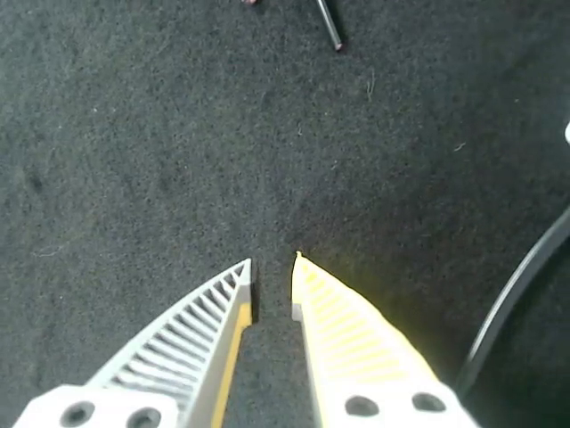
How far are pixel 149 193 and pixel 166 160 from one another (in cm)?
1.5

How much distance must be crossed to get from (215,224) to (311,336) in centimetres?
6.5

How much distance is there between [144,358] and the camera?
3.47 inches

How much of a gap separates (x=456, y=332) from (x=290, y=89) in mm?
95

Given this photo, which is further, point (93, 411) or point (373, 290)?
point (373, 290)

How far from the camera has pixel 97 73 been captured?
0.167 metres

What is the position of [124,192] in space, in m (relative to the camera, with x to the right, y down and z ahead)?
(-0.060, -0.007, 0.161)

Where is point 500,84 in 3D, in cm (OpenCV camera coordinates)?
(6.7, -3.7, 12.1)

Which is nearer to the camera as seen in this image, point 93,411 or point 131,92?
point 93,411

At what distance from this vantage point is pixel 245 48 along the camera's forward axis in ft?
0.483

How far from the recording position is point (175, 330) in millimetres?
96

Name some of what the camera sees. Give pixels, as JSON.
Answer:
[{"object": "cable", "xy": [505, 302]}]

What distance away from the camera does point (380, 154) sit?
131 mm

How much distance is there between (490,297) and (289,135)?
81 millimetres

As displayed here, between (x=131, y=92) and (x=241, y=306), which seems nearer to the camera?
(x=241, y=306)

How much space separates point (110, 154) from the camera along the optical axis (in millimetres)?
163

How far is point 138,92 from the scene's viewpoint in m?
0.160

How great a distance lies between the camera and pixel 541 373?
115 mm
